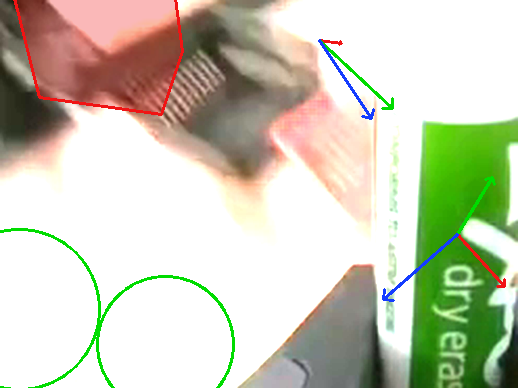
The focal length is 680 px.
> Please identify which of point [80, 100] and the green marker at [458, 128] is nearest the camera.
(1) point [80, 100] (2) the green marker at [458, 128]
2
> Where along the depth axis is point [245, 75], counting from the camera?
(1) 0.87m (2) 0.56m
2
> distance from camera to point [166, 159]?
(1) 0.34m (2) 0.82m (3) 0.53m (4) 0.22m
3
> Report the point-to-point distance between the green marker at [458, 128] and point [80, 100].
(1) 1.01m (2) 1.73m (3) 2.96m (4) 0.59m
4
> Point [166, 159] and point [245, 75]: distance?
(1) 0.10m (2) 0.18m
1
